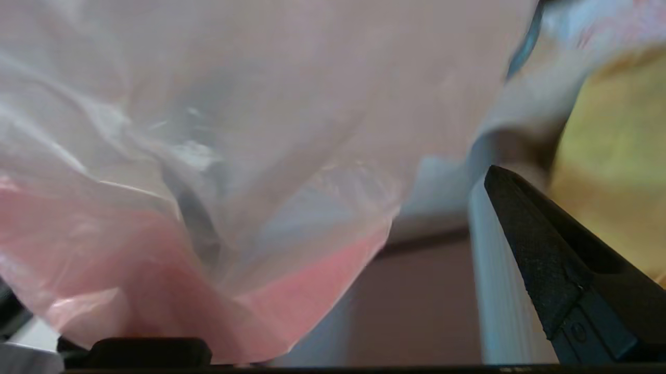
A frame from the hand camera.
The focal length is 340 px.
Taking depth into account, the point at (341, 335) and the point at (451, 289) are 15 in apart.
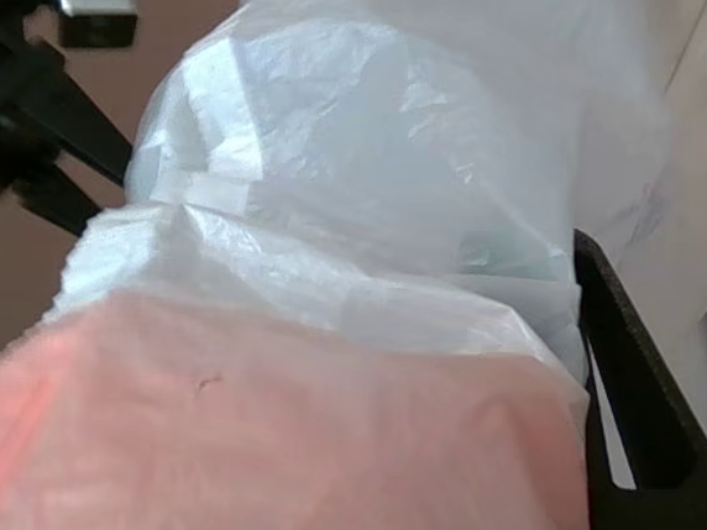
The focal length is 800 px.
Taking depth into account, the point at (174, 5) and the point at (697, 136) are 21 in apart.
